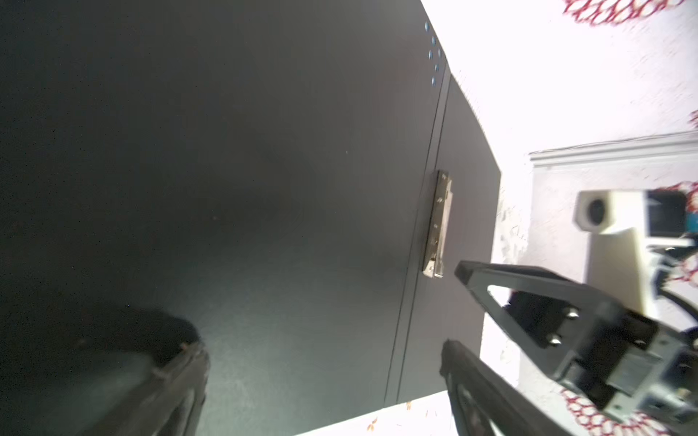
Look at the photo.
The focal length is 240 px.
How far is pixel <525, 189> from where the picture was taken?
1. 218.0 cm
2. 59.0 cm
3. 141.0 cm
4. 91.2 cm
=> 2. 59.0 cm
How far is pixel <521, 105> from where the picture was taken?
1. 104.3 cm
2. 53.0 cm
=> 2. 53.0 cm
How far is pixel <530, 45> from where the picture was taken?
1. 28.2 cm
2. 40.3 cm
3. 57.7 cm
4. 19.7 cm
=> 2. 40.3 cm
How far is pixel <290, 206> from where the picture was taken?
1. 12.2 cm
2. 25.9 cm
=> 1. 12.2 cm
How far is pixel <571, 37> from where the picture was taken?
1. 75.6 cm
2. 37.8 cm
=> 2. 37.8 cm
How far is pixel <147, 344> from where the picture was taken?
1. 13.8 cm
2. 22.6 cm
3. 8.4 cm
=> 3. 8.4 cm
